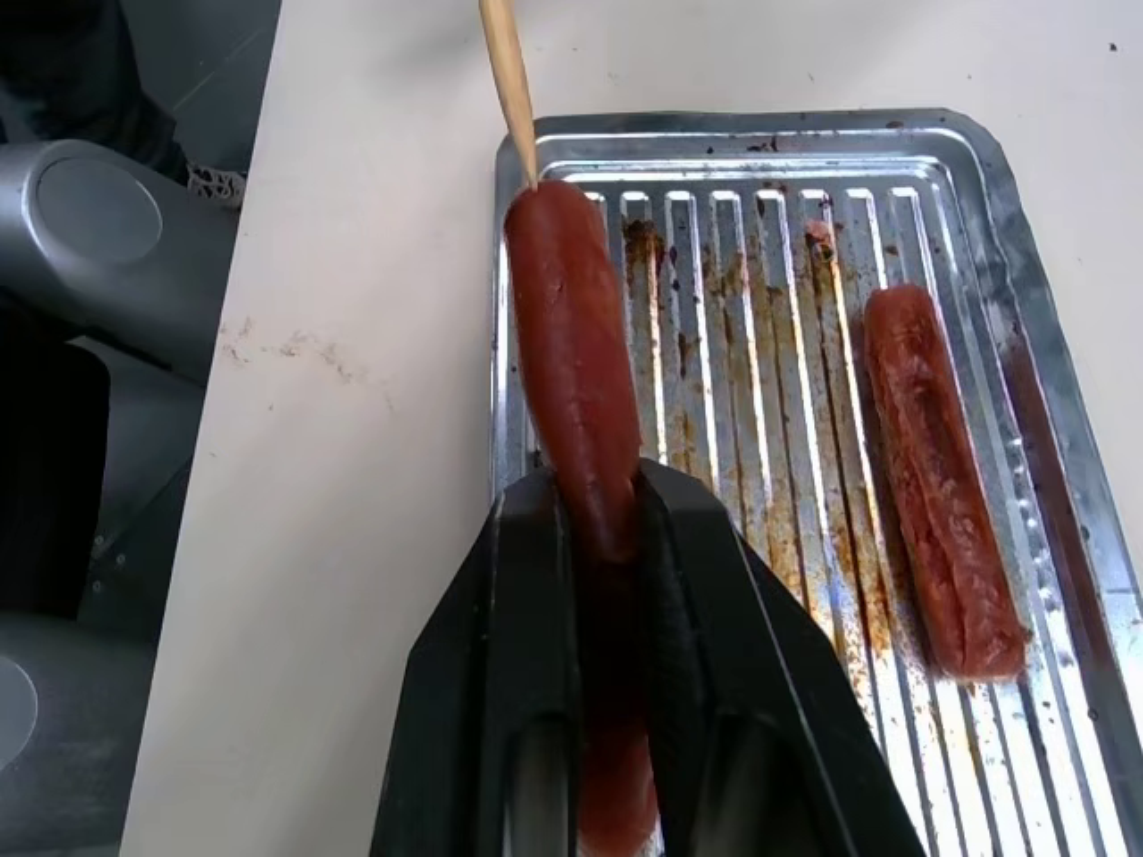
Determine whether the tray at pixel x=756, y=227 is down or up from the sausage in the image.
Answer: up
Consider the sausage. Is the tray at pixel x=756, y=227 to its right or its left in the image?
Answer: left
